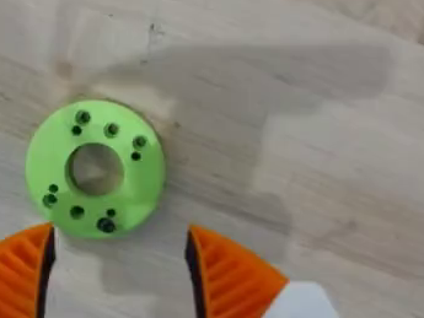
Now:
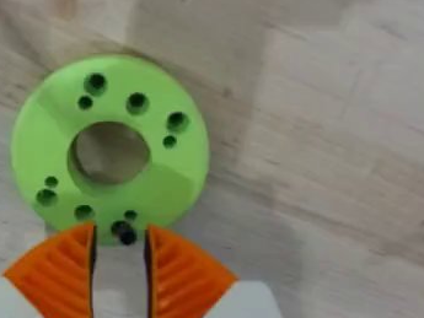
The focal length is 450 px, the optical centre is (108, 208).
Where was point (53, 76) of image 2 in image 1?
[54, 114]
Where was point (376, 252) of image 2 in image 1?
[306, 246]
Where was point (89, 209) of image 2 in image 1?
[80, 209]
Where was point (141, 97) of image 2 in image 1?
[115, 126]
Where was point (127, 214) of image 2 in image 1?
[108, 212]
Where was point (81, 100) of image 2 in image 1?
[74, 128]
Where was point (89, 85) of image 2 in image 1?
[78, 118]
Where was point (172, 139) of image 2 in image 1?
[137, 154]
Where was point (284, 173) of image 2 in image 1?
[225, 183]
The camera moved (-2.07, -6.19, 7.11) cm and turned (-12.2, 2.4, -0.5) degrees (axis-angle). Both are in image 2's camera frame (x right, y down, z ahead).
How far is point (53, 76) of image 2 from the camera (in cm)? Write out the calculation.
Same point in image 1: (54, 114)
Lens distortion: small
Without the rotation = (54, 114) rotated by (12.2, -2.4, 0.5) degrees = (31, 6)
Shift in y = 6 - 76 = -70 px
Pixels from centre = 6 - 208 = -202 px
Depth = (focal length * move down - pixels from centre * move ahead) / shift = (450 * (-6.19) - (-202) * 7.11) / (-70) = (-2785.5 - (-1436.22)) / (-70) = -1349.28 / (-70) = 19.3 cm
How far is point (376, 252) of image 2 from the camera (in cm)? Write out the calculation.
Same point in image 1: (306, 246)
Lens distortion: small
Without the rotation = (306, 246) rotated by (12.2, -2.4, 0.5) degrees = (285, 152)
Shift in y = 152 - 252 = -100 px
Pixels from centre = 152 - 208 = -56 px
Depth = (focal length * move down - pixels from centre * move ahead) / shift = (450 * (-6.19) - (-56) * 7.11) / (-100) = (-2785.5 - (-398.16)) / (-100) = -2387.34 / (-100) = 23.9 cm
